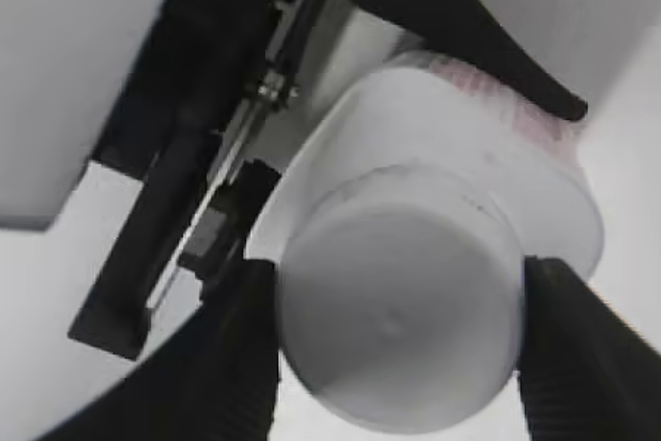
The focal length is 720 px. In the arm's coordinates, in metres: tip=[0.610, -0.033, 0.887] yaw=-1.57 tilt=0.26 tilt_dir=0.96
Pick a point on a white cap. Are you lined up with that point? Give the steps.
White cap: at (394, 315)
Spot straight below the gripper: (403, 314)
Offset right in the image: about 0.001 m
Offset up in the image: about 0.008 m
Image right, in the arm's axes = (cos(yaw), sin(yaw)) = (cos(-1.57), sin(-1.57)) = (0.001, -1.000)
Image up, in the arm's axes = (-sin(yaw), cos(yaw)) = (1.000, 0.001)
Move = offset right * image right + offset up * image up = 0.001 * (0.001, -1.000) + 0.008 * (1.000, 0.001) = (0.008, -0.001) m
New position = tip + move = (0.610, -0.033) + (0.008, -0.001) = (0.618, -0.034) m
Length of the move = sqrt(0.008^2 + (-0.001)^2) = 0.008 m
Lined up (within 0.02 m)? 0.008 < 0.02, so yes
